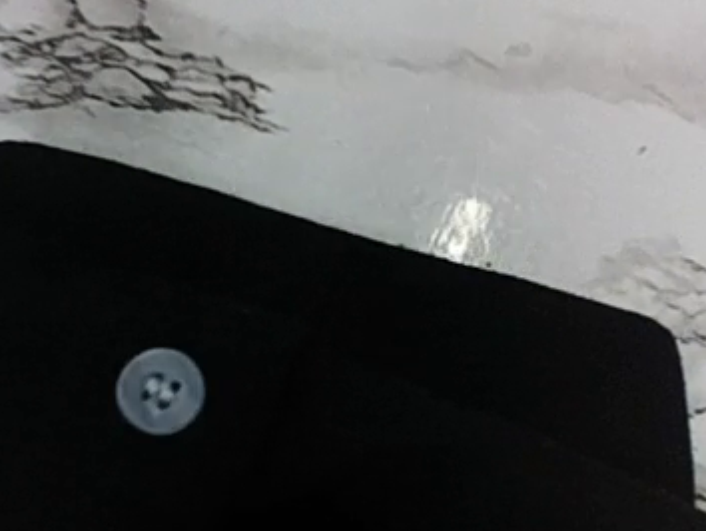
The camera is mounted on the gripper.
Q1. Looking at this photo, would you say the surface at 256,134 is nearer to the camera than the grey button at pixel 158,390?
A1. nope

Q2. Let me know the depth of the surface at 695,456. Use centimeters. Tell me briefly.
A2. Looking through the camera, the surface at 695,456 is about 12.4 centimeters away.

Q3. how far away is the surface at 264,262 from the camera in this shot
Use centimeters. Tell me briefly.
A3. The surface at 264,262 sits 12.5 centimeters from the camera.

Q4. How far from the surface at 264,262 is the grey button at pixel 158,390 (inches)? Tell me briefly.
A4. From the grey button at pixel 158,390 to the surface at 264,262 it is 1.2 inches.

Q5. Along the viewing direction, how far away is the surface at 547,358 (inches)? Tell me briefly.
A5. The surface at 547,358 appears at a camera distance of 4.7 inches.

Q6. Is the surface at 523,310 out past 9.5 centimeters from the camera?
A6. yep

